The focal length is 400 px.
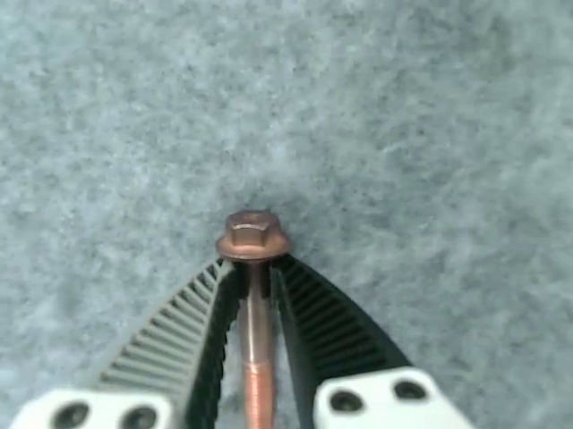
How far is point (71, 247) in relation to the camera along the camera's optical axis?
11.8 cm

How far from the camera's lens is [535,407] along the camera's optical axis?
5.33 inches

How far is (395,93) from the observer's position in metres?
0.110

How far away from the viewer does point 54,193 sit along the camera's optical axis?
115 mm

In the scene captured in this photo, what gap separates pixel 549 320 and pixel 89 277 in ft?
0.467

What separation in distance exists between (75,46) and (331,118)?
70mm

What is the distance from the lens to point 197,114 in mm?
110

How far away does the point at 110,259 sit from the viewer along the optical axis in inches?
4.71

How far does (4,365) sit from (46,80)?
0.291ft

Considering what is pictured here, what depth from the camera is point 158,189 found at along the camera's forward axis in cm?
11.5

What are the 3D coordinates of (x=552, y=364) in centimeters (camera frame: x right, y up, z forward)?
(8.7, -4.8, 13.1)

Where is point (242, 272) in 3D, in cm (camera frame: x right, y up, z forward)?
(-1.2, -1.6, 11.5)

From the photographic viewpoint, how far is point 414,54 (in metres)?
0.108

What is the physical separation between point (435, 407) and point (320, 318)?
0.033m

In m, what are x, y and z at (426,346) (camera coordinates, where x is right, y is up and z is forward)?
(0.045, -0.041, 0.129)

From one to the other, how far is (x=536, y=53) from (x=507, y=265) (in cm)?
6.0

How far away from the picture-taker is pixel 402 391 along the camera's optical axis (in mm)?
75

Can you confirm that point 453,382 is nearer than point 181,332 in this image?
No

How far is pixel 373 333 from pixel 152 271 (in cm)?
6.8
